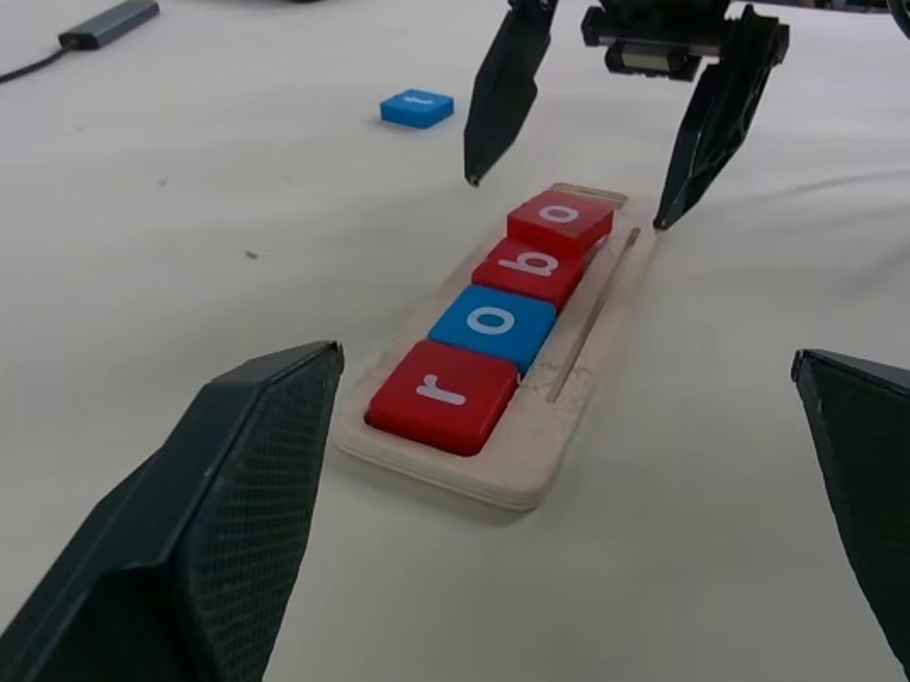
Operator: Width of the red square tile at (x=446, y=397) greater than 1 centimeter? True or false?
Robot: true
